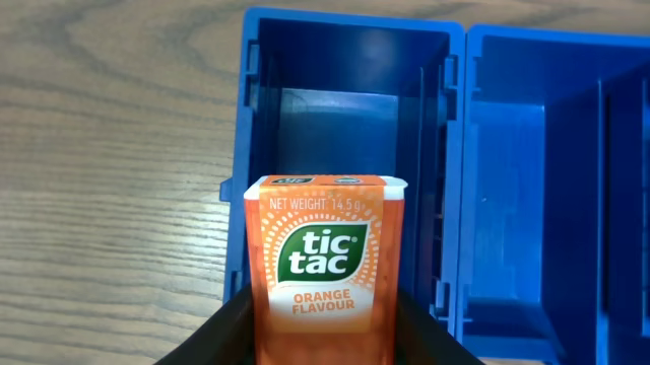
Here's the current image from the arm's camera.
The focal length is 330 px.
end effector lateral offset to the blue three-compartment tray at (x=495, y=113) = 11.1 centimeters to the right.
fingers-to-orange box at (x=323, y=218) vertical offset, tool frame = 3.5 centimeters up.
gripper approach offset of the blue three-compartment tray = 16.0 centimeters.
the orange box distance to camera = 7.3 centimeters.
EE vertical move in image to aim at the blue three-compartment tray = Up.
